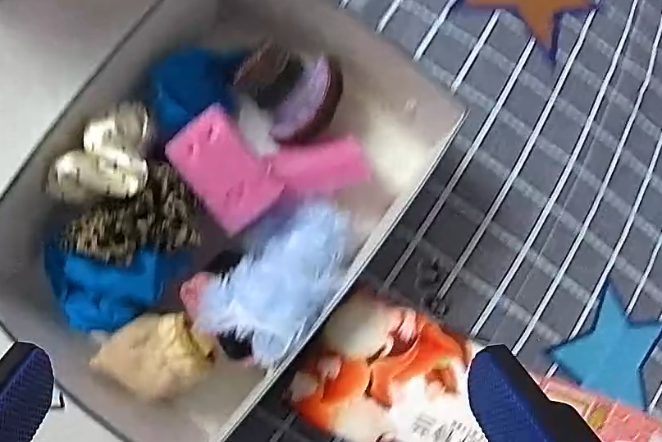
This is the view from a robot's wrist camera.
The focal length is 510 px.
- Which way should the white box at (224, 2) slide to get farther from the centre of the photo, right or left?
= left
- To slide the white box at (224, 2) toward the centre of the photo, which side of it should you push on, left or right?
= left
